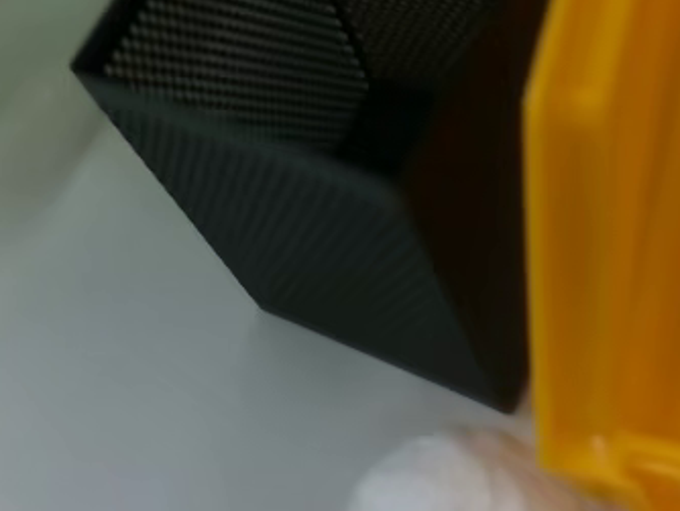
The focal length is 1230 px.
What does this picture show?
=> A blurry close-up shows an open black mesh container tilted over a pale grey surface, with a yellow-orange plastic object at the right edge and a blurry whitish, skin-toned shape at the bottom.
When you look at this photo, can you tell me which of the two, the point at (387,190) or the pen holder @ (341,94), is positioned farther away from the camera that took it?
=> I think the pen holder @ (341,94).
